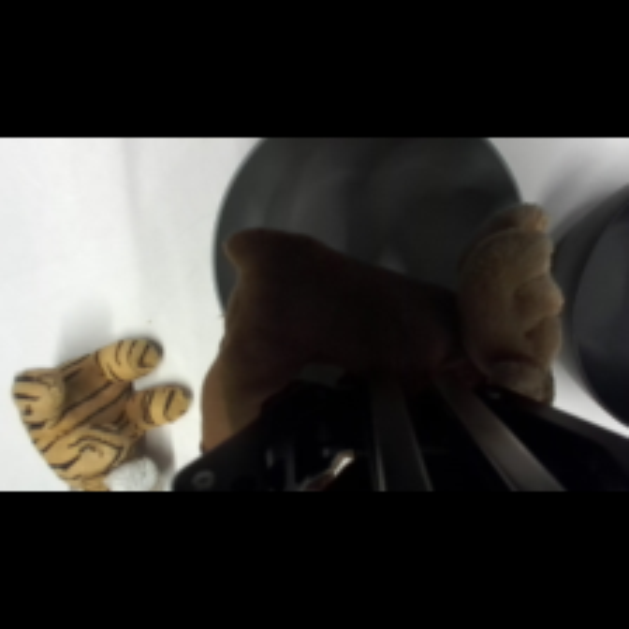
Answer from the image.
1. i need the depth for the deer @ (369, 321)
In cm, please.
13.1 cm
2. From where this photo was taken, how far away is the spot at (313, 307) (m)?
0.132 m
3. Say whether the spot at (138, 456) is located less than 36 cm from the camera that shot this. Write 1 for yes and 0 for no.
1
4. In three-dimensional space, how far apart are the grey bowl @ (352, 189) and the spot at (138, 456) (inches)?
9.8 in
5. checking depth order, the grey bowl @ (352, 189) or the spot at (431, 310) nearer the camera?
the spot at (431, 310)
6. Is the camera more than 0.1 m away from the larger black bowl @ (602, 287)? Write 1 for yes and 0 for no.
1
